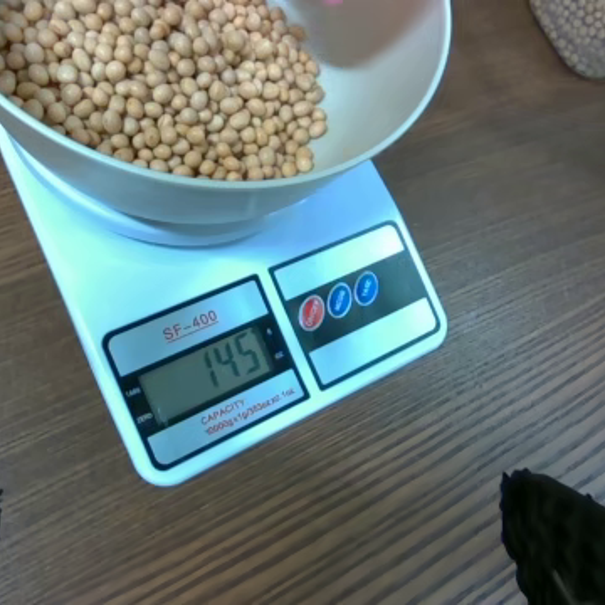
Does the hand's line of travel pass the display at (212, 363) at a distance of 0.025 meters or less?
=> no
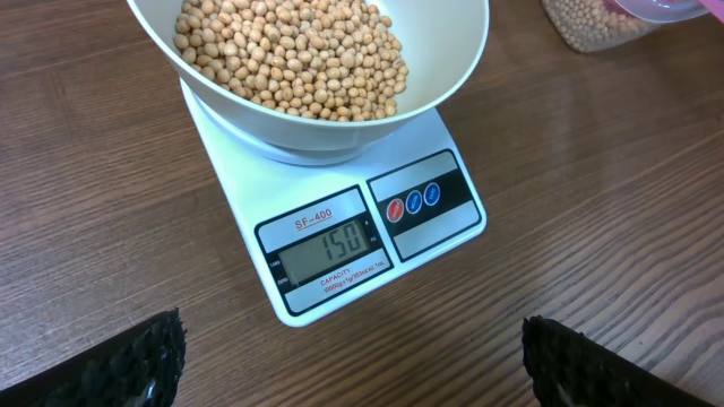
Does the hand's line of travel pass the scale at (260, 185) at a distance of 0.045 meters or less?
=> no
